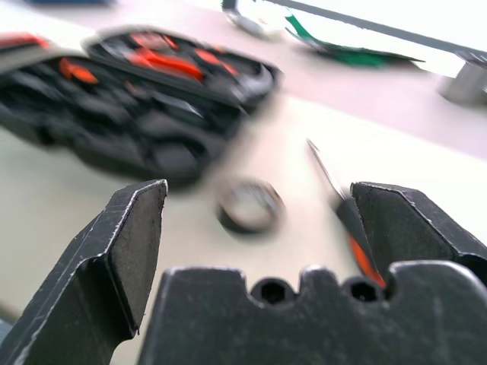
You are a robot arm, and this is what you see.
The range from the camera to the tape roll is 22.8 centimeters.
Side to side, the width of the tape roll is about 4.9 centimeters.
